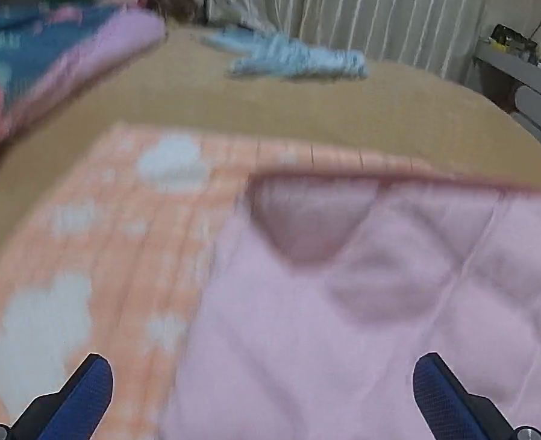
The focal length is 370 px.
<question>Which of the spot at (469, 98) or the spot at (264, 141) is the shorter distance from the camera? Use a full sentence.</question>
<answer>In the depth comparison of the spot at (469, 98) and the spot at (264, 141), the closer one is the spot at (264, 141).</answer>
<question>How far does the spot at (186, 298) lie from the point of view of this shot? Use a full sentence.</question>
<answer>In this image, the depth of the spot at (186, 298) is roughly 30.3 cm.</answer>
<question>The spot at (162, 231) closer than 50 cm to the lens? Reply YES or NO.</question>
<answer>YES.</answer>
<question>Distance of the spot at (382, 23) from the lens? Use a full sentence.</question>
<answer>In this image, the depth of the spot at (382, 23) is roughly 224.5 cm.</answer>
<question>What distance separates the spot at (23, 257) from the camera? Use a full sentence.</question>
<answer>From the look of it, the spot at (23, 257) is 31.1 cm from the camera.</answer>
<question>Tell me the distance from the viewpoint to the spot at (356, 139). Use a full sentence.</question>
<answer>The distance between the lens and the spot at (356, 139) is 63.5 cm.</answer>
